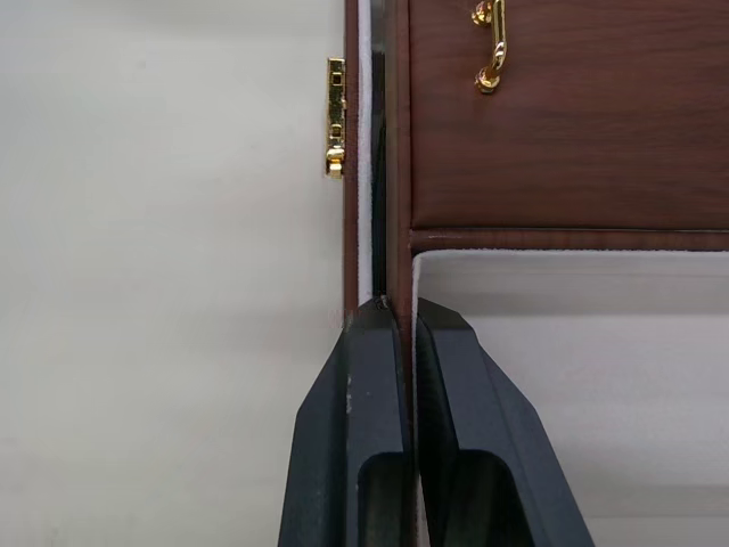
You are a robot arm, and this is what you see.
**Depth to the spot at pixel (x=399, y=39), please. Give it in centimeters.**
8.8 centimeters

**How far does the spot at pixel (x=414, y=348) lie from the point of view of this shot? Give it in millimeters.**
78 millimeters

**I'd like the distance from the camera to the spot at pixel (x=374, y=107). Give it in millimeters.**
110 millimeters

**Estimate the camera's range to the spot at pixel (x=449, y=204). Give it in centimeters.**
8.5 centimeters

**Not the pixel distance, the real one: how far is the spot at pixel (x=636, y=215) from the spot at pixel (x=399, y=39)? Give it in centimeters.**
5.8 centimeters

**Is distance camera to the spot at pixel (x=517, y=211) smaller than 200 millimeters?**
yes

